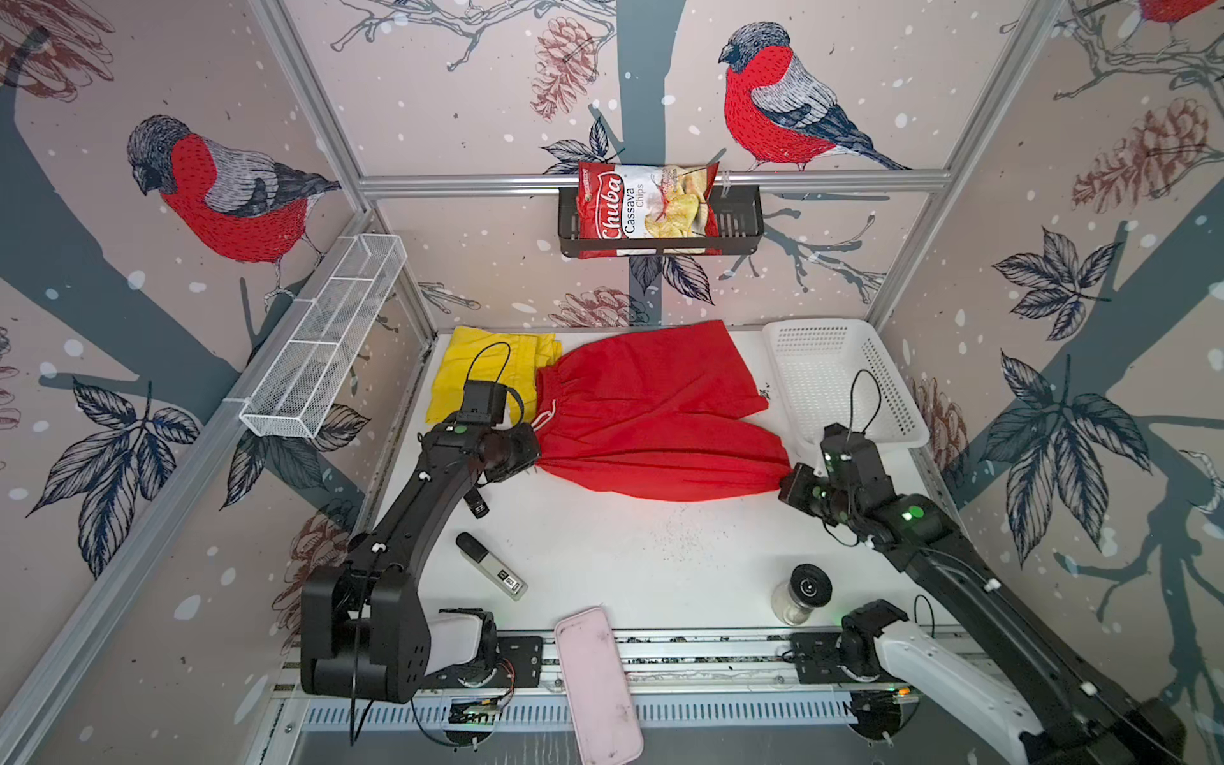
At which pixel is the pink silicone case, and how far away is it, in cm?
(601, 697), 69.3 cm
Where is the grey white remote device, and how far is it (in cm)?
(508, 581), 79.8 cm
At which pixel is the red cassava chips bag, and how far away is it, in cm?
(616, 202), 90.9 cm
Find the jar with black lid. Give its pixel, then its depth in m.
(807, 588), 0.713 m
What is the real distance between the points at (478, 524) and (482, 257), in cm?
60.4
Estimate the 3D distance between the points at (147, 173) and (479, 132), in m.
0.51
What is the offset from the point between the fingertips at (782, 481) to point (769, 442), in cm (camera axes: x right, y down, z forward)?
1.6, -4.9, 12.7
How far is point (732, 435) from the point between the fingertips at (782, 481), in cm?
14.5
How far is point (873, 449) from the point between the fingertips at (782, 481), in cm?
23.8
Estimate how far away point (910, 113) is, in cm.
89.2
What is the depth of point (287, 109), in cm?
80.0
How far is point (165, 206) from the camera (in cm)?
58.8
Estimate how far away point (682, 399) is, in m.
1.09
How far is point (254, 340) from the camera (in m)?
0.72
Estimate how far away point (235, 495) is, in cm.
67.2
